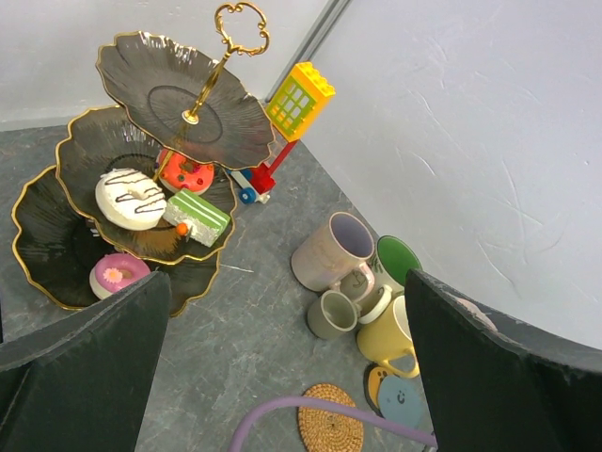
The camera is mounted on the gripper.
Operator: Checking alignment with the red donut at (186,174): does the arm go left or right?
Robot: left
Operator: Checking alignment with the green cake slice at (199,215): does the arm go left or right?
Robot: left
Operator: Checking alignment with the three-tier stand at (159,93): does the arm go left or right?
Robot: left
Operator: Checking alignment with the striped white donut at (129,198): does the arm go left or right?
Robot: left
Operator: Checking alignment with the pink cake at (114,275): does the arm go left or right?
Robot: left
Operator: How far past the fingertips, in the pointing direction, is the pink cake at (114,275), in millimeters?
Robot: around 169 millimeters
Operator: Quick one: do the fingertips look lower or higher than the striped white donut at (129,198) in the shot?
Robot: lower
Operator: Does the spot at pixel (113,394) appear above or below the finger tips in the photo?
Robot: below
